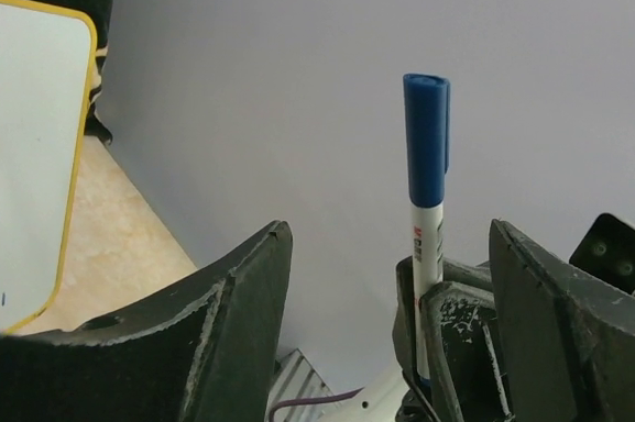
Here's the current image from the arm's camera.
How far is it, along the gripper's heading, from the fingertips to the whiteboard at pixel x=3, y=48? 19.0 centimeters
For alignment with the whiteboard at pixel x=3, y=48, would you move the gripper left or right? Left
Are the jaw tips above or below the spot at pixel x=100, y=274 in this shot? Above
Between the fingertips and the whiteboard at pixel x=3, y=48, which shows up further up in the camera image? The whiteboard at pixel x=3, y=48
